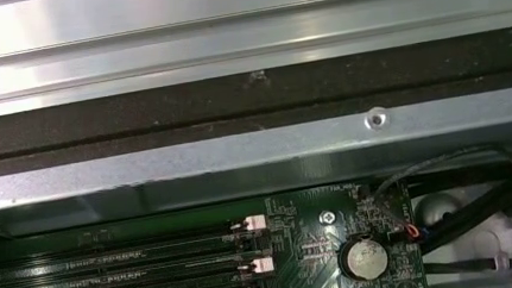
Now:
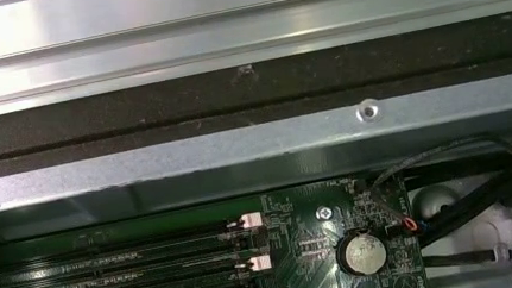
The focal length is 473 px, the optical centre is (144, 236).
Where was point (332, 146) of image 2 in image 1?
[339, 152]
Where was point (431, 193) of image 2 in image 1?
[434, 200]
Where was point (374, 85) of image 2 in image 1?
[383, 93]
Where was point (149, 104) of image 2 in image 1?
[162, 106]
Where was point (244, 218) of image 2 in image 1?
[248, 220]
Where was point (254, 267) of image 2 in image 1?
[257, 269]
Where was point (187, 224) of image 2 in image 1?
[191, 224]
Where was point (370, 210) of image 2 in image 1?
[372, 215]
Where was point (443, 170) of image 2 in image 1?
[447, 178]
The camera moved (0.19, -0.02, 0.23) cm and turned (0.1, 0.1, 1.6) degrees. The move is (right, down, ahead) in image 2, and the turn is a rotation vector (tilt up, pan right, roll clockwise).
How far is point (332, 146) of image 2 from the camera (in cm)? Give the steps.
Same point in image 1: (339, 152)
Lens distortion: small
Without the rotation = (339, 152) rotated by (-0.1, -0.1, -1.6) degrees = (336, 148)
Disparity in x = 336 - 332 = 4 px, too small to triangulate
Estimated depth ~ 9.4 cm
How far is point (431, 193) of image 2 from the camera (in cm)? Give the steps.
Same point in image 1: (434, 200)
Lens distortion: small
Without the rotation = (434, 200) rotated by (-0.1, -0.1, -1.6) degrees = (432, 193)
Disparity in x = 432 - 431 = 1 px, too small to triangulate
Estimated depth ~ 25.1 cm
